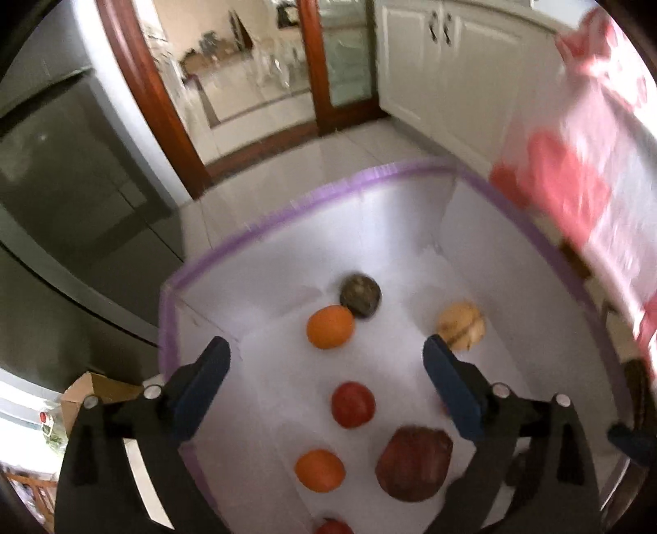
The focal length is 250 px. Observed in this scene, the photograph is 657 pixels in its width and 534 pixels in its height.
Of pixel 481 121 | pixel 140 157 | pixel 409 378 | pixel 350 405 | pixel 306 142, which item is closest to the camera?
pixel 350 405

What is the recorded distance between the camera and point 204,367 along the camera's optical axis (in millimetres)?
82

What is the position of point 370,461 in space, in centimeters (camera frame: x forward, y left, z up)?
(16.8, -3.7, -16.3)

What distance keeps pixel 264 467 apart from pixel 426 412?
14.3 cm

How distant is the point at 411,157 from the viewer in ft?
3.429

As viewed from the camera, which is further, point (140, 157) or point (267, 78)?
point (267, 78)

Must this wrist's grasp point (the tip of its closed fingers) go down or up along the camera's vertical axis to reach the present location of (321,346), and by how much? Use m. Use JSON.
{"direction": "down", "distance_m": 0.032}

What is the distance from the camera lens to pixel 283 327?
0.239m

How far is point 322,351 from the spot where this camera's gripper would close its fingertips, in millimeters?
101

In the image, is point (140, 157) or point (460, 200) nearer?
point (460, 200)

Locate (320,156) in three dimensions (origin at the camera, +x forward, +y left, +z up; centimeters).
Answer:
(111.8, 3.2, 54.0)

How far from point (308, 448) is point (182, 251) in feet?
3.240

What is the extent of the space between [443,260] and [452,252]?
0.67 inches

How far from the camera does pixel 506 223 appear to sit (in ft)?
0.513

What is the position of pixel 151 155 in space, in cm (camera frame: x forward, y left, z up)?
(82.2, 76.5, 49.9)

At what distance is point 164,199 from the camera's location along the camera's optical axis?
3.344 feet

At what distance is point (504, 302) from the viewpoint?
0.188 metres

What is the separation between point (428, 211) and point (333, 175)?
2.948ft

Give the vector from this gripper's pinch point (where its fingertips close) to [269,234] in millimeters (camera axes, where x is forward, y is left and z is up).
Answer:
(38, 39, 59)

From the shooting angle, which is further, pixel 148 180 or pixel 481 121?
pixel 148 180

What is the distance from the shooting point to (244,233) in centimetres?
15.8

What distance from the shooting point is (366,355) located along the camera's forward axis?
21.7 cm

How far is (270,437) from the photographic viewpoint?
0.185 metres

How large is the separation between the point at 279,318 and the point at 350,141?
3.788 feet

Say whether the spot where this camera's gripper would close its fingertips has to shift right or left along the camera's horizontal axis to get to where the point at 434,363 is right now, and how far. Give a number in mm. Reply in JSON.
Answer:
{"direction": "right", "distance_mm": 48}

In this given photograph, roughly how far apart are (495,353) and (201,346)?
0.260 m

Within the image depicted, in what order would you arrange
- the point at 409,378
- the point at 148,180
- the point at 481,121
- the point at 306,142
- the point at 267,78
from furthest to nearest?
1. the point at 267,78
2. the point at 306,142
3. the point at 148,180
4. the point at 481,121
5. the point at 409,378
